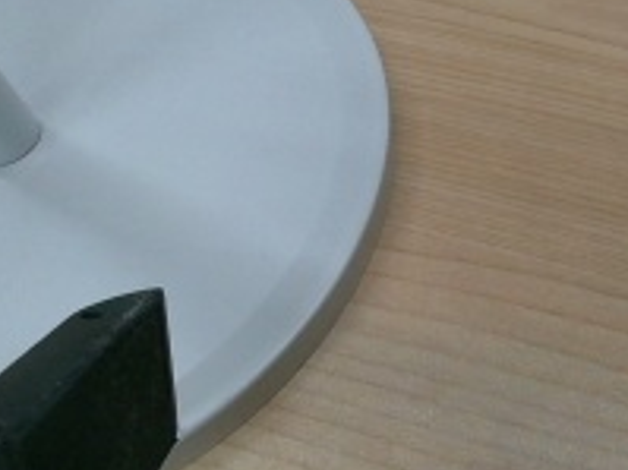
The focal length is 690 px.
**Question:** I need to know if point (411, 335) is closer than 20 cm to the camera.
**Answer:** yes

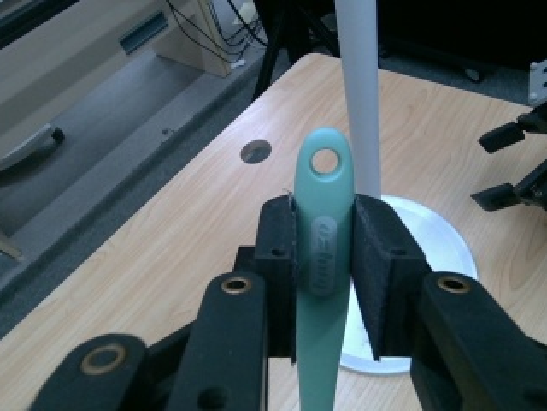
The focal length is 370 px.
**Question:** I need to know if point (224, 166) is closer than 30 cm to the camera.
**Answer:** no

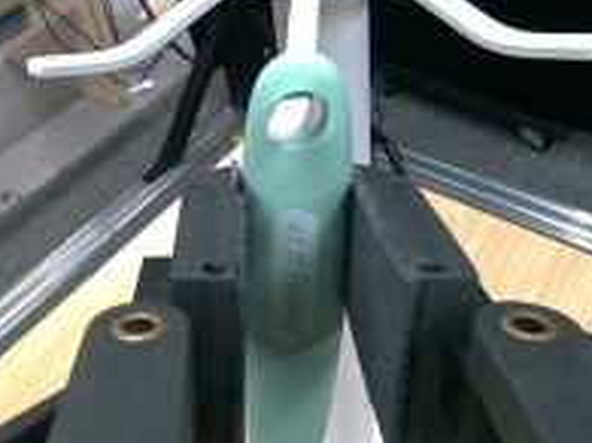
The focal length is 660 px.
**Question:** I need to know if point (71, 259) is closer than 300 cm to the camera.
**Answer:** yes

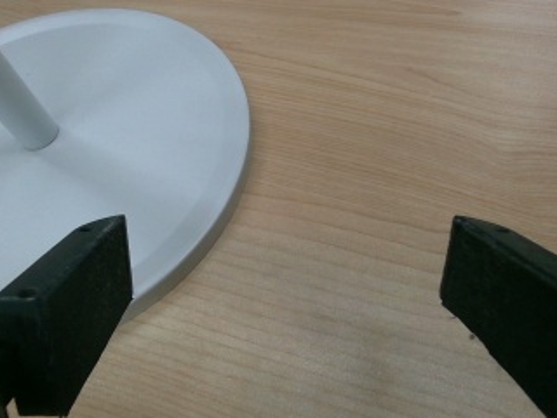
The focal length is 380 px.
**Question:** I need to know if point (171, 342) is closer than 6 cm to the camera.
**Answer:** no

